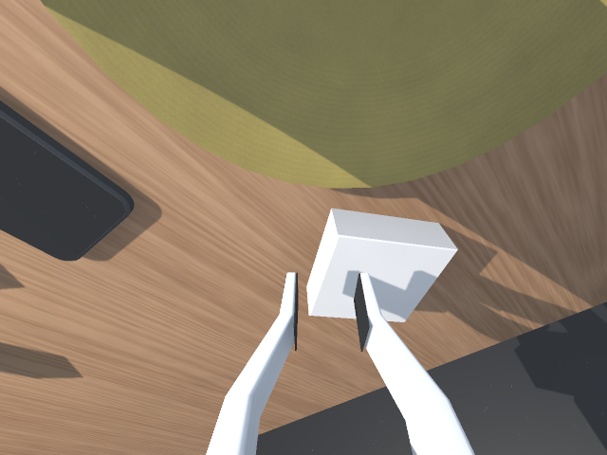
Input: Given point (33, 146) and point (159, 22), return the one farther from the camera.
Output: The more distant is point (33, 146).
Input: Given point (70, 43) and point (289, 370), return the one farther from the camera.
Output: The more distant is point (289, 370).
Input: Given point (321, 132) and point (562, 335), return the one farther from the camera.
Output: The more distant is point (562, 335).
Input: depth of the box @ (380, 253)
Measure in mm.
Output: Estimated at 159 mm.
